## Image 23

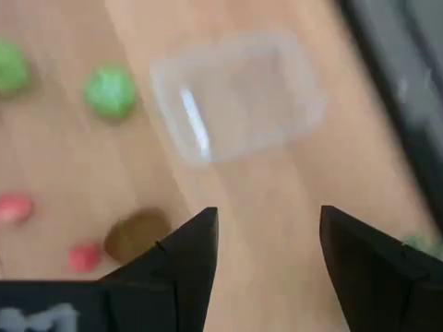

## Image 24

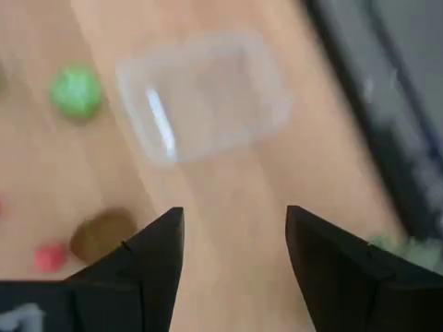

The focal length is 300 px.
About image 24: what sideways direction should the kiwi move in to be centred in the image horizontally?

right

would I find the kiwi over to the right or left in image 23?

left

